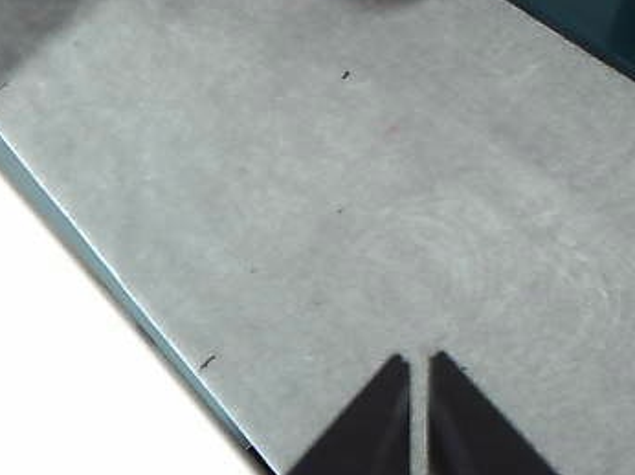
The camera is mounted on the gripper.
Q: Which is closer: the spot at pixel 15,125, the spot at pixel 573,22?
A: spot at pixel 573,22
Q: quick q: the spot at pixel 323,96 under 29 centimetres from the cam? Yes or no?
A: no
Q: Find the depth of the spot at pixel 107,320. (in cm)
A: 41.6
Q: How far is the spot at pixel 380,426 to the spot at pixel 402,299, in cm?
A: 27.3
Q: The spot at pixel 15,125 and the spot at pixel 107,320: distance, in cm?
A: 14.2
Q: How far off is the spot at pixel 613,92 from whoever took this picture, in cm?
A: 37.4
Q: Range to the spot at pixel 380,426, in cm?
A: 9.8
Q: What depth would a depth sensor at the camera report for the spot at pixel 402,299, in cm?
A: 37.0
